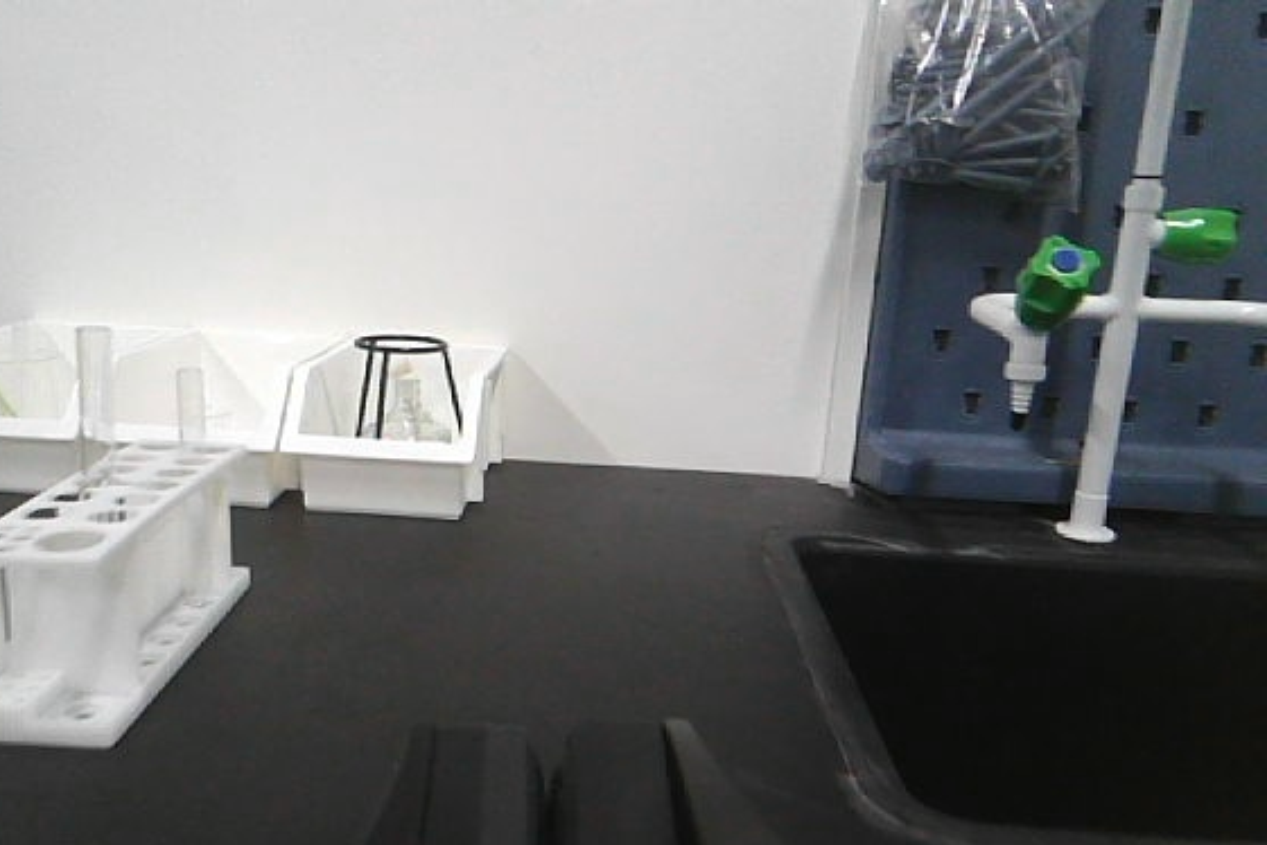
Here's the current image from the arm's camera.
(1) Any idea how wide the green-capped tap located at x=1053, y=281 is (millimetres)? Tell me briefly.
Solution: About 38 mm, judging by the image.
(2) What's the distance to the green-capped tap located at x=1053, y=281 from the camera position (millimetres)? Tell me briefly.
Solution: Looks like 687 mm.
